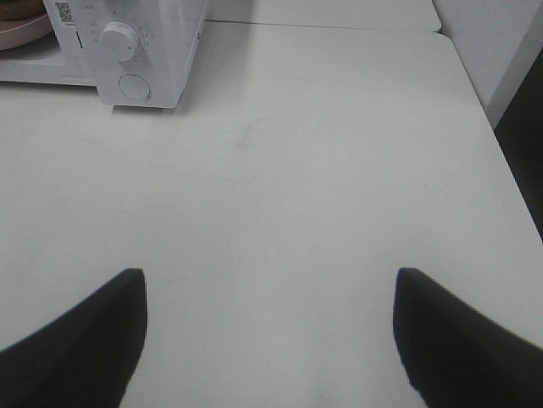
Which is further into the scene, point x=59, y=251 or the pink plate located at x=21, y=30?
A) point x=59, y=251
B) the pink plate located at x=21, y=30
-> B)
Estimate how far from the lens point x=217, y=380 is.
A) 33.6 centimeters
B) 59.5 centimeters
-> A)
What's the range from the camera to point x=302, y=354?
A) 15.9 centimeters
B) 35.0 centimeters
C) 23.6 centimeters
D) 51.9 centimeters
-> B)
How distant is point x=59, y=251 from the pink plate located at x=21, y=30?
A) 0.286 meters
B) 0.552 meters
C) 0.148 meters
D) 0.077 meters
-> A)
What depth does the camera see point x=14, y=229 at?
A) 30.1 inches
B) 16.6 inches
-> B)
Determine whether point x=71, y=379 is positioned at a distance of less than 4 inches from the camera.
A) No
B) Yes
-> B)
